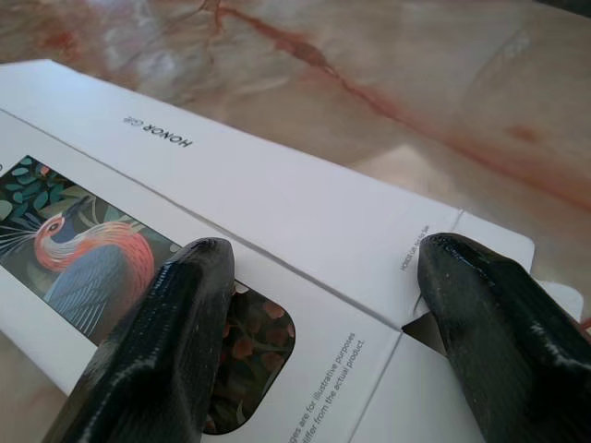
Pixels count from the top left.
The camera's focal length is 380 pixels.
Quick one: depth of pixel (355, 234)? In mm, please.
about 117 millimetres

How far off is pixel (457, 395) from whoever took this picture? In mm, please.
about 82 millimetres

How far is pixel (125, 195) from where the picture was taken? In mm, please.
about 133 millimetres

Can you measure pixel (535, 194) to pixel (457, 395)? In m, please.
about 0.099 metres

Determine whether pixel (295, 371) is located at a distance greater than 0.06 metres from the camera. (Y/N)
Y

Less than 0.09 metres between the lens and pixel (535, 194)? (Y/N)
N

